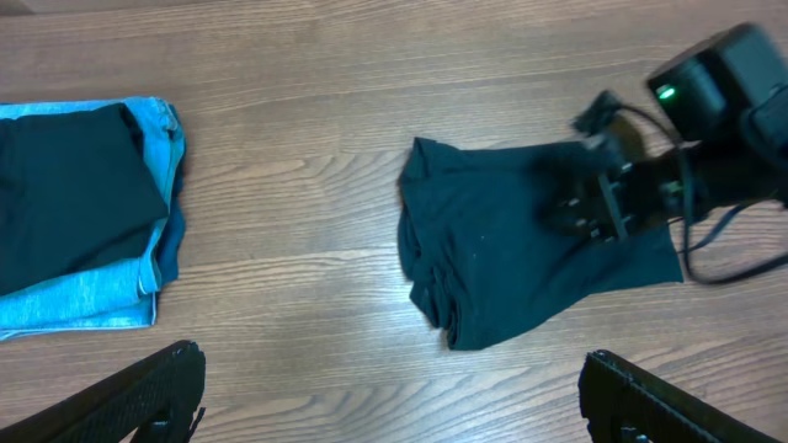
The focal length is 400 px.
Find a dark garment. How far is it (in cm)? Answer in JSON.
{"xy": [83, 204], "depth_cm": 37.9}
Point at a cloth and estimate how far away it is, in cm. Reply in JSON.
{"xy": [96, 299], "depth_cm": 40.5}
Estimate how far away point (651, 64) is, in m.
0.56
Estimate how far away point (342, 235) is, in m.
0.49
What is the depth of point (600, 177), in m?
0.35
